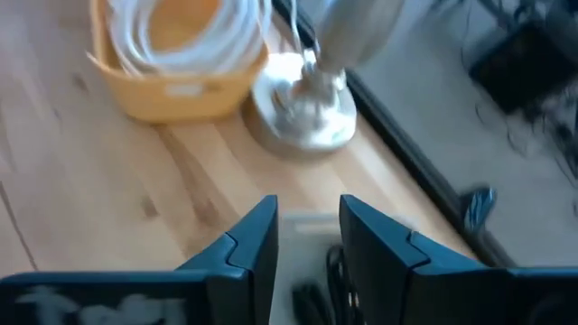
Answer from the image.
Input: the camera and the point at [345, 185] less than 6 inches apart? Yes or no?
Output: no
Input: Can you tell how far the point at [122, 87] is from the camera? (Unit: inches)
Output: 8.8 inches
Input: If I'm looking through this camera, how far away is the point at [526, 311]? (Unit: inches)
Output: 1.4 inches
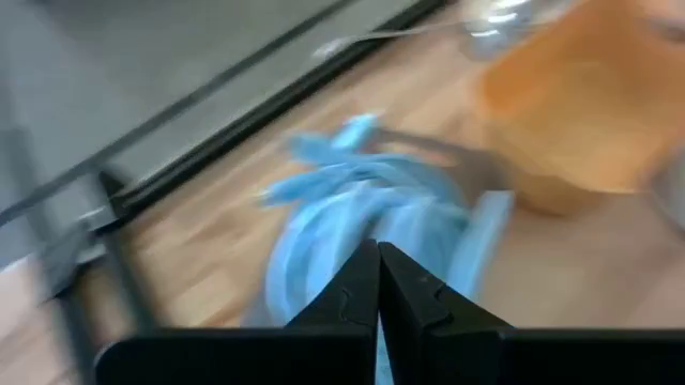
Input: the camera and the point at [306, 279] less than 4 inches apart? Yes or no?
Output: no
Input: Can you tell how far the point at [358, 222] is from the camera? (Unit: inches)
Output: 9.2 inches
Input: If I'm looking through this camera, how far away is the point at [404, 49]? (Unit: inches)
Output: 16.2 inches
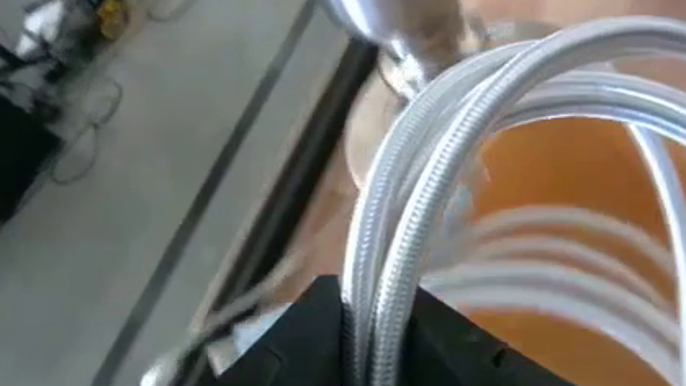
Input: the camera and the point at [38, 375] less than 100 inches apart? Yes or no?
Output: yes
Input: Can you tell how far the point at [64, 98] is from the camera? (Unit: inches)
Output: 97.7 inches
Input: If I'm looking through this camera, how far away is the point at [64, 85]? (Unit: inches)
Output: 100.6 inches
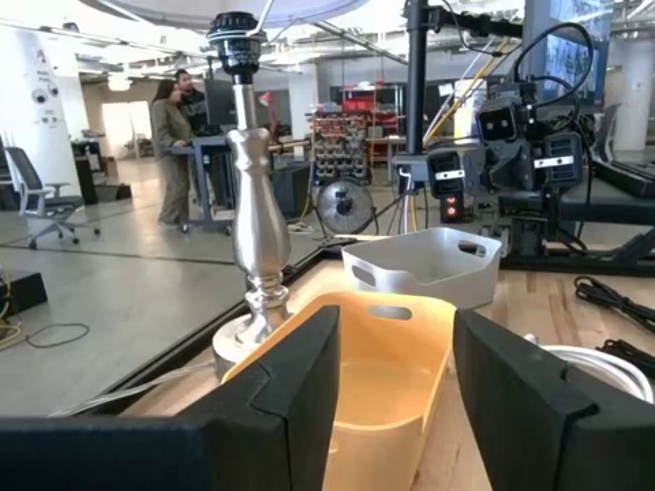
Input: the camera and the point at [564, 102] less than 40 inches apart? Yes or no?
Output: yes
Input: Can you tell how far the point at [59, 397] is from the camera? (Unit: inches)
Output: 68.7 inches
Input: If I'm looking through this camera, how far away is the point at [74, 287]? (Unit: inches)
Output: 109.2 inches
